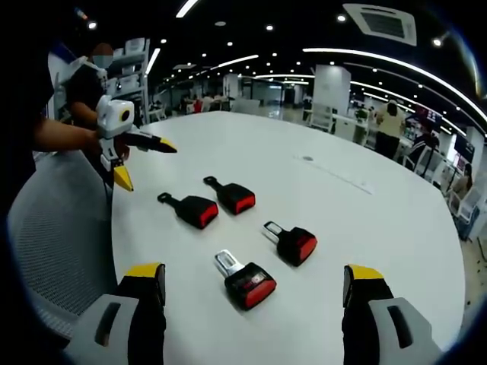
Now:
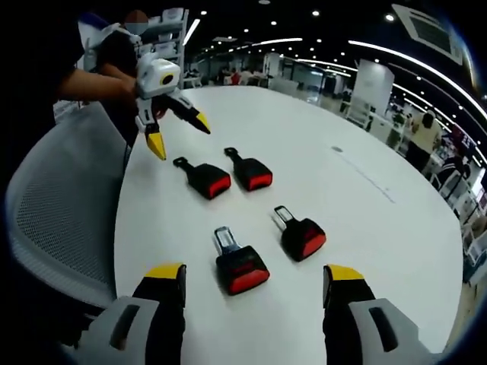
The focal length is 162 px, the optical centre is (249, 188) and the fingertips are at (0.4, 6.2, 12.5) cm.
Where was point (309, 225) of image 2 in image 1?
[299, 233]
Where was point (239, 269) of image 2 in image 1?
[247, 285]
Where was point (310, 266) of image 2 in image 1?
[308, 268]
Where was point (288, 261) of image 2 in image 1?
[288, 268]
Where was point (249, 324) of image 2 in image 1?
[270, 331]
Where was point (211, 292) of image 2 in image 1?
[227, 311]
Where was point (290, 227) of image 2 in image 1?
[282, 238]
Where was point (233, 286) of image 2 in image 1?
[246, 301]
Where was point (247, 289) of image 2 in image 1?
[260, 301]
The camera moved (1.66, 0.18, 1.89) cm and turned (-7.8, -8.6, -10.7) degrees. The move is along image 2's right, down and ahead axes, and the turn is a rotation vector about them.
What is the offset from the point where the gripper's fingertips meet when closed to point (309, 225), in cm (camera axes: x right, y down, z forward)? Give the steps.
In image 1: (299, 233)
Lens distortion: small
With the camera's turn undone = (299, 233) rotated by (7.8, 8.6, 10.7) degrees = (317, 223)
Shift in x = 317 - 309 = 8 px, too small to triangulate
Depth ≈ 20.5 cm
Right of the camera ≈ 8.2 cm
Down from the camera ≈ 5.0 cm
Offset = (right, down, depth) - fingertips = (8.2, 5.0, 20.5) - (0.4, 6.2, 12.5) = (7.8, -1.2, 8.0) cm
Between the fingers? no
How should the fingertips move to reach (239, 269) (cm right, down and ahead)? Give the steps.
In image 1: (247, 285)
Lens distortion: too large to triangulate
Depth ≈ 15.6 cm
Right of the camera ≈ -1.1 cm
Down from the camera ≈ 8.5 cm
Offset = (right, down, depth) - fingertips = (-1.1, 8.5, 15.6) - (0.4, 6.2, 12.5) = (-1.5, 2.3, 3.1) cm
Between the fingers? no
